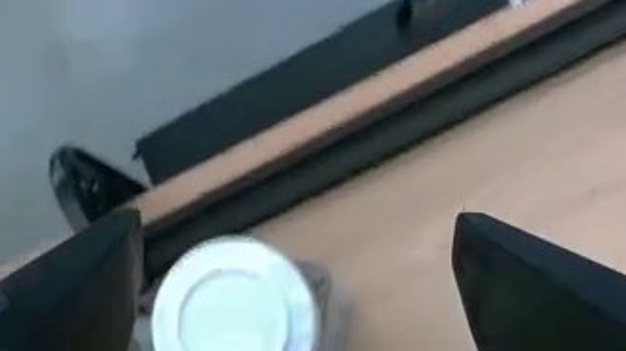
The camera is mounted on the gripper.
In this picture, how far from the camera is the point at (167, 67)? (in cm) 124.9 centimetres.
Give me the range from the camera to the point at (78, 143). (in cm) 123.5 centimetres.
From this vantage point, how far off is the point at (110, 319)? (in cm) 8.6 centimetres.
